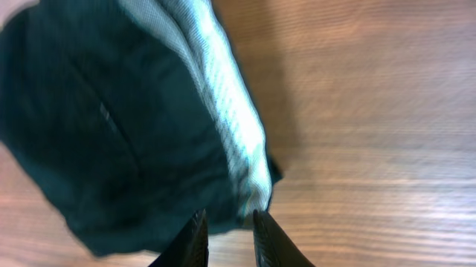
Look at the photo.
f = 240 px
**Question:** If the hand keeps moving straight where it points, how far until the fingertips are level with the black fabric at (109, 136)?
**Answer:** About 164 mm along the axis.

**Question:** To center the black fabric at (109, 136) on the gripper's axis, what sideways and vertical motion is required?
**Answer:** Move the gripper 139 mm left and 42 mm down.

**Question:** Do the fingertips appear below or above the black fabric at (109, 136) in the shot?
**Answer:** In the shot, the fingertips are below the black fabric at (109, 136).

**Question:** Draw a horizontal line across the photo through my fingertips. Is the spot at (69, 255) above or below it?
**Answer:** In the photo, the spot at (69, 255) is below the fingertips.

